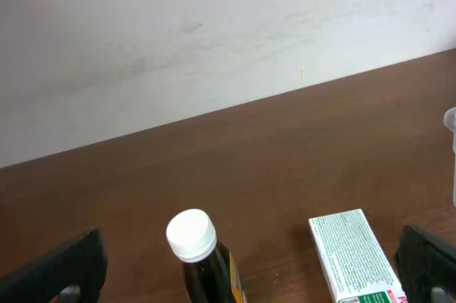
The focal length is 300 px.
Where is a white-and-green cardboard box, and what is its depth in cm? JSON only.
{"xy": [359, 274], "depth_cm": 23.3}
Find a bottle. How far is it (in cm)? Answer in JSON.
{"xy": [212, 281], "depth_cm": 18.6}
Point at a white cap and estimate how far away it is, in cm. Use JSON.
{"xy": [190, 229], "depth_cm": 17.3}
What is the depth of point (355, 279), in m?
0.23
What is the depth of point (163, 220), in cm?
38.3
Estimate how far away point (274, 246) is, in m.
0.31
